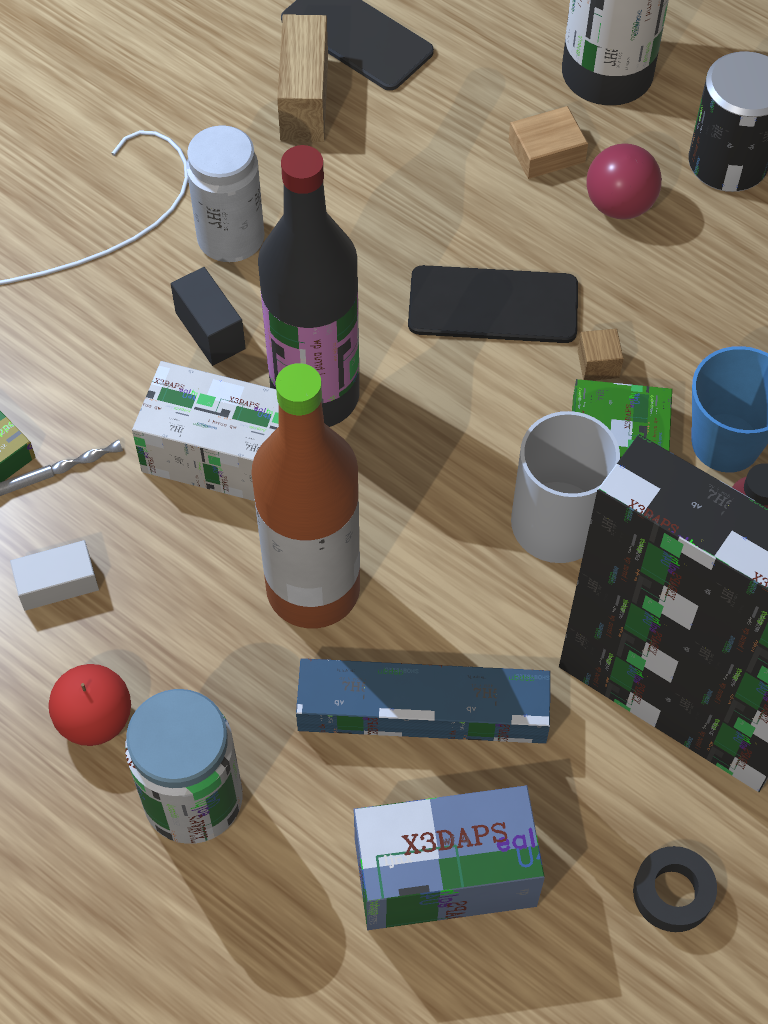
Query: farther from camera: point (270, 840) than the phone at (368, 40)? Answer yes or no.
Result: no
Query: Which sits in front relative to the camera, the ball at (624, 181) or point (286, 523)?
Result: The nearer one is point (286, 523).
Query: Range to the bottle at (311, 288)?
Result: 1.34 m from the camera.
Query: Checking: how far is the box at (208, 316) from my camera right now?
Result: Roughly 1.51 m from the viewpoint.
Query: What distance is point (52, 701) from the camera at?
Result: Depth: 1.34 m.
Query: How far away from the viewer does point (563, 807) sit?
Result: Roughly 1.35 m.
Query: Determine whether point (172, 98) or point (408, 702) is closer to the camera.
Result: That's point (408, 702).
Query: How far is the bottle at (311, 288) from the box at (208, 316)?
Result: Close to 0.19 m.
